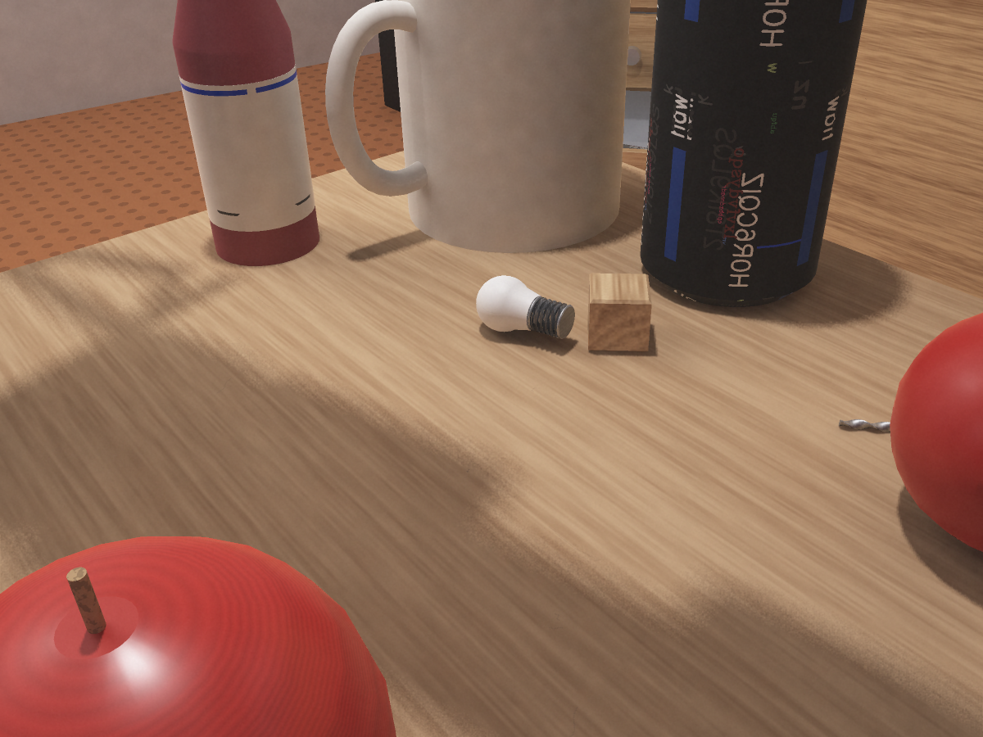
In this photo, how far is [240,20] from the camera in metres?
0.324

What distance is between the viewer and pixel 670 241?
12.92 inches

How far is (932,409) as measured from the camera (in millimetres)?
215

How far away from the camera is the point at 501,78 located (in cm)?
33.6

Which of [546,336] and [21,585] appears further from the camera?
[546,336]

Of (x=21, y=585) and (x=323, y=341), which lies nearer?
(x=21, y=585)

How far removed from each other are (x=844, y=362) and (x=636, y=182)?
0.520 ft

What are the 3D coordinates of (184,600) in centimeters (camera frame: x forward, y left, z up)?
(13.4, 4.4, -3.3)

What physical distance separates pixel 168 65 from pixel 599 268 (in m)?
2.543

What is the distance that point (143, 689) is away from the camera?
0.122 metres

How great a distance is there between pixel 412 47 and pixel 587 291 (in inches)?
4.38

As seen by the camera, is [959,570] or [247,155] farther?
[247,155]

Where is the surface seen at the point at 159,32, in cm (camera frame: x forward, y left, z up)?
(254.0, 89.5, 90.6)

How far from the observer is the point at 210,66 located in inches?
12.92

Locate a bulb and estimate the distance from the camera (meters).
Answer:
(522, 309), 0.312 meters

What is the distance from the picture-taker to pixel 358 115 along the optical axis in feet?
7.950

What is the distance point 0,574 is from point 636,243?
0.827ft

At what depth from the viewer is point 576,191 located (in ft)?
1.206
